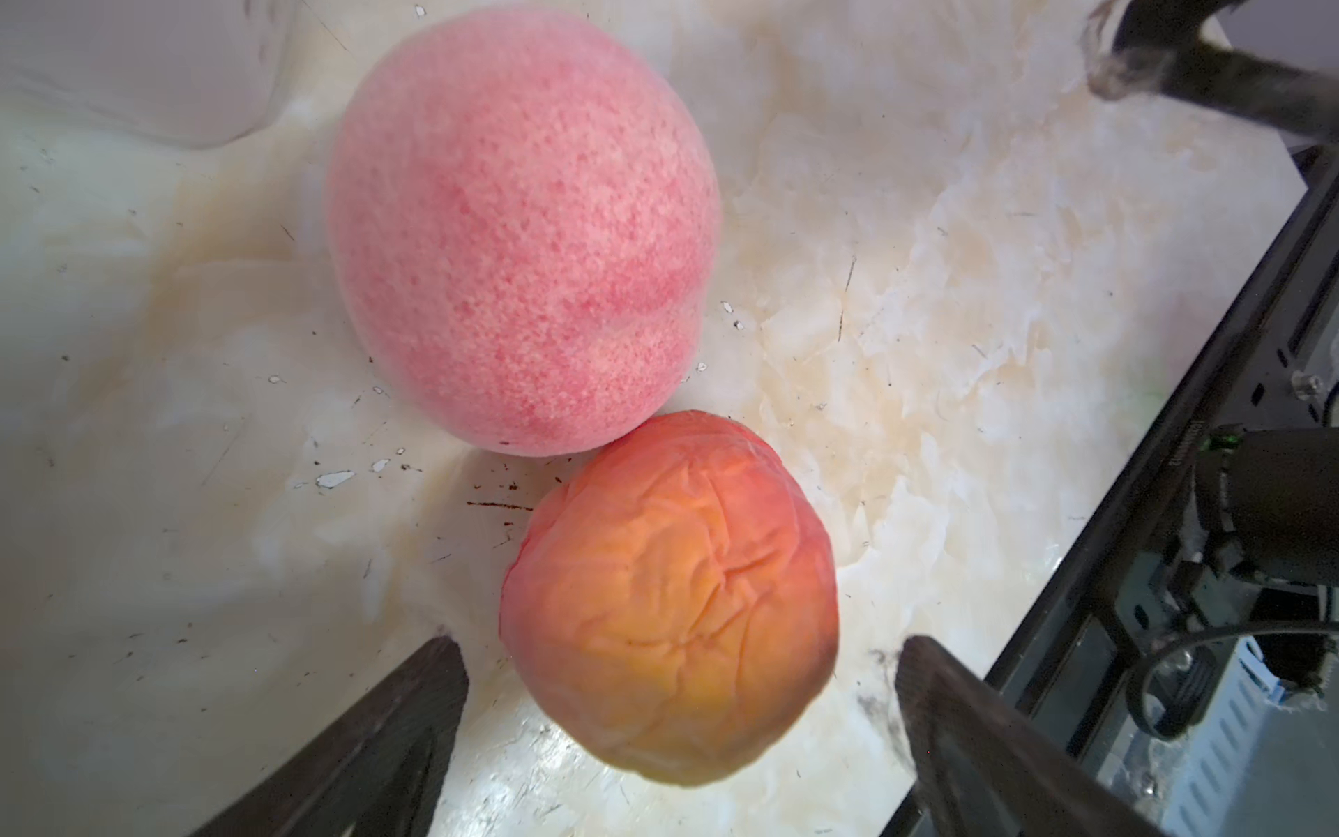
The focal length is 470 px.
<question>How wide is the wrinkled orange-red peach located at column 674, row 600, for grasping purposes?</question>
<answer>6.3cm</answer>
